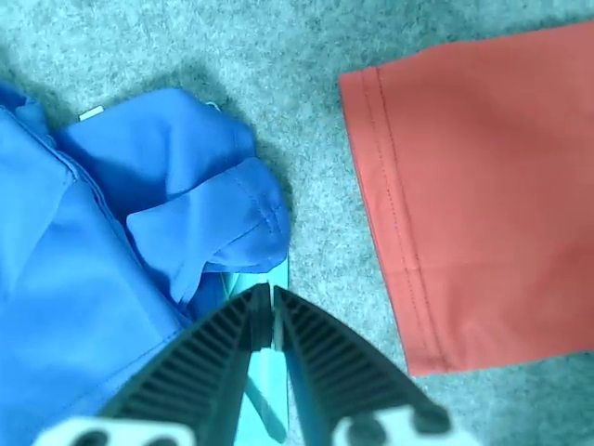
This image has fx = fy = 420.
In this image, is the surface at (237, 179) over 400 millimeters away from the camera?
Answer:
No
Could you tell me how far apart the surface at (488, 361) and the surface at (237, 179) really are? Use a full sentence.
Answer:
distance from the surface at (488, 361) to the surface at (237, 179) is roughly 150 millimeters
How much is the distance from the surface at (352, 193) to the surface at (234, 114)? Reply in plain English.
Answer:
Straight-line distance, the surface at (352, 193) to the surface at (234, 114): 68 millimeters.
400 millimeters — is the surface at (352, 193) closer than that to the camera?
Answer:
Yes
Tell me if the surface at (547, 118) is nearer to the camera than 140 millimeters.
Answer:
No
What depth would a depth sensor at the camera report for the surface at (234, 114)? Use a full sentence.
Answer:
Relative to the camera, the surface at (234, 114) sits at a depth of 195 millimeters.
Could you estimate how far the surface at (263, 28) is from the camera? Use a full sentence.
Answer:
The camera sees the surface at (263, 28) at a depth of 187 millimeters.
From this vantage point, how far off is the surface at (488, 361)? Use a full sentence.
Answer:
The picture puts the surface at (488, 361) at a depth of 207 millimeters.
